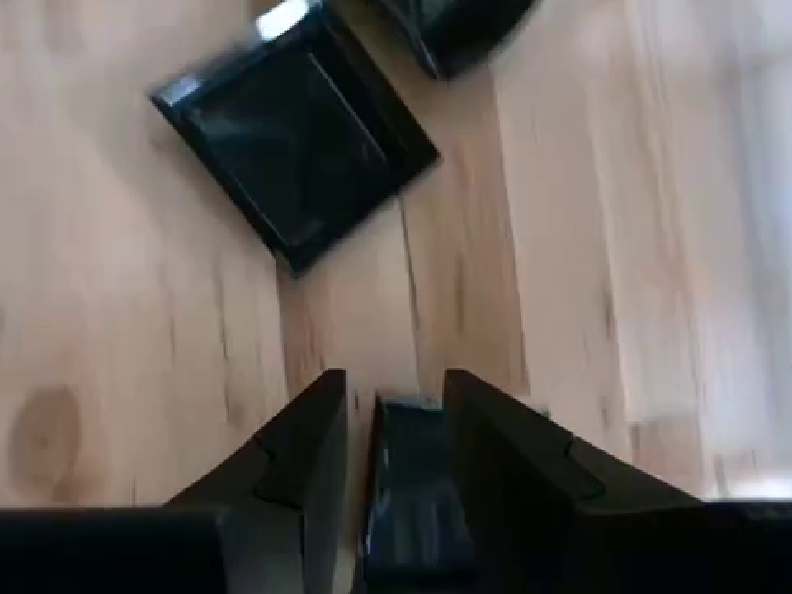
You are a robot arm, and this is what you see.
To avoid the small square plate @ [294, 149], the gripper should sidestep right.
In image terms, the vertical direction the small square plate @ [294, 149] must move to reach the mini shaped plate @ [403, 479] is down.
